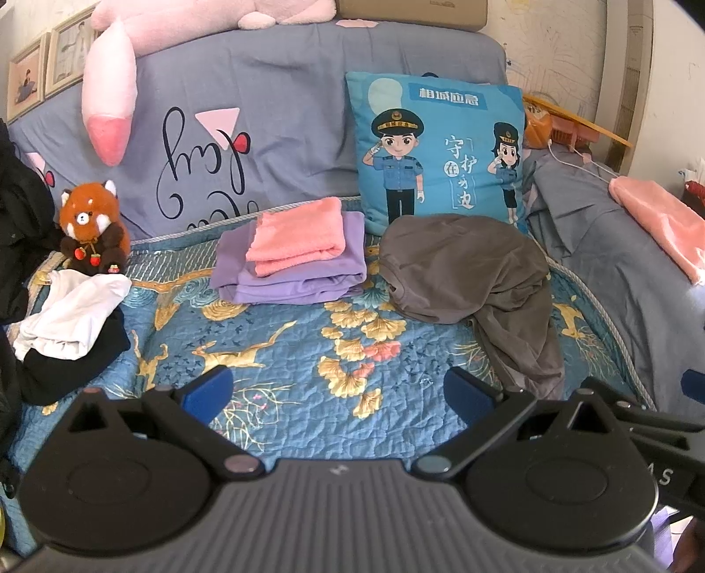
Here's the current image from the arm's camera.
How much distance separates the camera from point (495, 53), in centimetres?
58.2 centimetres
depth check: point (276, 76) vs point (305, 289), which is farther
Point (276, 76)
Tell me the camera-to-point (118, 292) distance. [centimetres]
54.2 centimetres
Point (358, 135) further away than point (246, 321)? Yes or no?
Yes
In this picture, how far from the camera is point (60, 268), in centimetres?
57.9 centimetres
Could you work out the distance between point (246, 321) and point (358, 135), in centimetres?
42.8 centimetres
